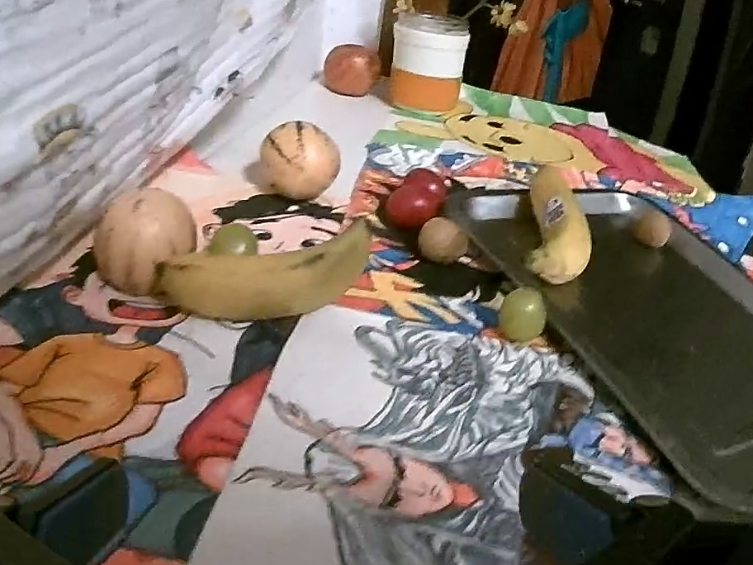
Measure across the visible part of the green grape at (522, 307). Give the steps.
Actual span ≈ 2.8 cm
Opposite edges: (522, 287), (522, 343)
Apparent span = 343 - 287 = 56 px
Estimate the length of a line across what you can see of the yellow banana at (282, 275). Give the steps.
Actual span ≈ 9.9 cm
Opposite edges: (166, 300), (368, 258)
Apparent span = √((368 - 166)² + (300 - 258)²) = 206 px
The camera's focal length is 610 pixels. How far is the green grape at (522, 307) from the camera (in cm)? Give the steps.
Distance from the camera = focal length · actual span / apparent span = 610 · 2.8 / 56 = 30.5 cm
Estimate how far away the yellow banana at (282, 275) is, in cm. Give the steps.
Distance from the camera = focal length · actual span / apparent span = 610 · 9.9 / 206 = 29.3 cm
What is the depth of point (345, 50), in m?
0.641
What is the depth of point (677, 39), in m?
2.043
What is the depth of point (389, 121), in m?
0.610
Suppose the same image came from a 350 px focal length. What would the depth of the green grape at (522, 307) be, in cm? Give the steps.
Distance from the camera = focal length · actual span / apparent span = 350 · 2.8 / 56 = 17.5 cm
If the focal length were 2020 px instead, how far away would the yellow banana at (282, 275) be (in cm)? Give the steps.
Distance from the camera = focal length · actual span / apparent span = 2020 · 9.9 / 206 = 97.1 cm
